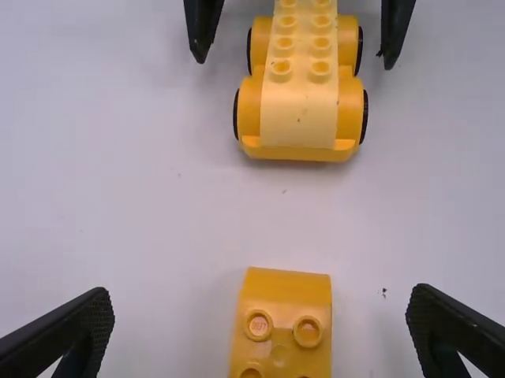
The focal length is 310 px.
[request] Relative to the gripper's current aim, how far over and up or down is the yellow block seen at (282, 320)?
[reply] 0.007 meters to the right, 0.008 meters down.
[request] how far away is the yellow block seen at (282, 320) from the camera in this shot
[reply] About 0.099 meters.
